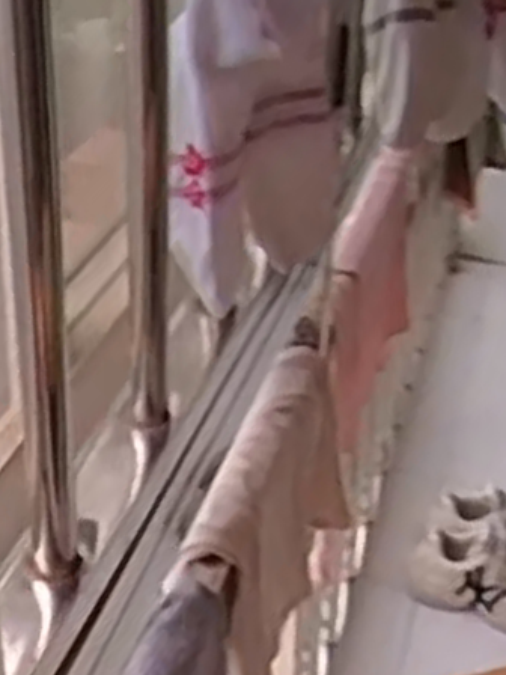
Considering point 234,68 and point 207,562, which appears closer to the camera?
point 234,68

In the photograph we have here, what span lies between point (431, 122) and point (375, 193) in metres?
0.547

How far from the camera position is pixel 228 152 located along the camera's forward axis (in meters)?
0.639

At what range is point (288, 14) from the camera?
0.604m

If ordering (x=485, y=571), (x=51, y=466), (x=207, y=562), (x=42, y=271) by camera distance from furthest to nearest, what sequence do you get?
(x=485, y=571), (x=207, y=562), (x=51, y=466), (x=42, y=271)

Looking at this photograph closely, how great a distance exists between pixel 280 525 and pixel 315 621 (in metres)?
0.643

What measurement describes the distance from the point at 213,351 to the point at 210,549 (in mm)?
169

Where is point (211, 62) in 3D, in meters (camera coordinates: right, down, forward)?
(-0.022, -0.145, 0.591)

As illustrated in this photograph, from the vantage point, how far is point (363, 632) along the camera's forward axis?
1950 mm

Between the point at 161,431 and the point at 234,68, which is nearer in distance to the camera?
the point at 234,68

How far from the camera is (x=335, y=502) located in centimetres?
112.6

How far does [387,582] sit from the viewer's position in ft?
6.395

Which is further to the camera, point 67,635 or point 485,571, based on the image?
point 485,571

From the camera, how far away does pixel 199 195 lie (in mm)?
624

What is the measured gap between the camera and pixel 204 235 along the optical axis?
638 mm

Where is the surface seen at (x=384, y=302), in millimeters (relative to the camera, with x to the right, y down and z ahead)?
(172, -47, 1509)

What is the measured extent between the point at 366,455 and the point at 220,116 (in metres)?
1.395

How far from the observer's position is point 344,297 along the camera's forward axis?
1.144m

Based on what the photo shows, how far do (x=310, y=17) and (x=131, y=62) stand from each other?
11.9 cm

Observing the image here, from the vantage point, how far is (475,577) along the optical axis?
1931mm

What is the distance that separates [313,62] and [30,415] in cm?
27.0

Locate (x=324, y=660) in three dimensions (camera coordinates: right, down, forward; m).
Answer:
(0.099, 0.453, 1.671)

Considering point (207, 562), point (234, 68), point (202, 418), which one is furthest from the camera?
point (207, 562)
